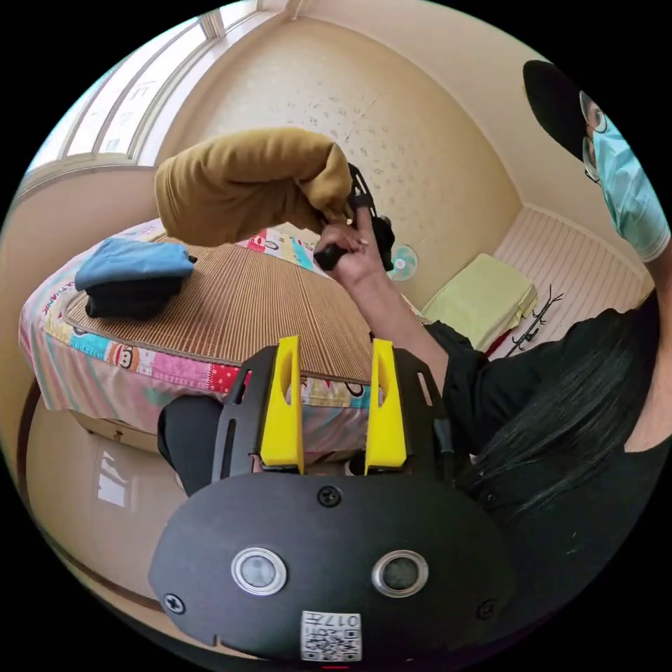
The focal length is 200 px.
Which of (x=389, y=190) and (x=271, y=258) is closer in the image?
(x=271, y=258)

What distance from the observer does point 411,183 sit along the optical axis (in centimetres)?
150.5

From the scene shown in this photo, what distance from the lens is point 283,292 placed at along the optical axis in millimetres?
726

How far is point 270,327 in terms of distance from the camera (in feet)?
1.720

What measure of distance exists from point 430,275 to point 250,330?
2.429m

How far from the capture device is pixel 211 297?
487mm

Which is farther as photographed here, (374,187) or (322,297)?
(374,187)

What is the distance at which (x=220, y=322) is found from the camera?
0.433 meters

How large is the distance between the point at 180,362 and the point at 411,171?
2300 mm

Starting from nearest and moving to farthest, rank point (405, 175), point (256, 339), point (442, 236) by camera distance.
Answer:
point (256, 339) < point (405, 175) < point (442, 236)

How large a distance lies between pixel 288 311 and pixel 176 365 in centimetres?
40.1

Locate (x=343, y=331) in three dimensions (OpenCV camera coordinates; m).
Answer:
(0.018, -0.042, 0.736)

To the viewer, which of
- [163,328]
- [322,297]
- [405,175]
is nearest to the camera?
[163,328]

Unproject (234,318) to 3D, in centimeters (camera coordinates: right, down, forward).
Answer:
(-27.4, -6.4, 47.3)

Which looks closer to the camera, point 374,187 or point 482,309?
point 374,187

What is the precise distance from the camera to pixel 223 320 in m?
0.443

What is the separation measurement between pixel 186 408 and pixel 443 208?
2623 mm

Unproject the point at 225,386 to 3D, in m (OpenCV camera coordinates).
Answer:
(-0.218, 0.084, 0.340)

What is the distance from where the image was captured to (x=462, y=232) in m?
1.961

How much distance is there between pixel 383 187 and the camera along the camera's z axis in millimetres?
1506

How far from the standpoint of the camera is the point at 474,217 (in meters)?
1.850

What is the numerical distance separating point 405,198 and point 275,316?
192.3cm

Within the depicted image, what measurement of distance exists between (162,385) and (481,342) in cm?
263.1
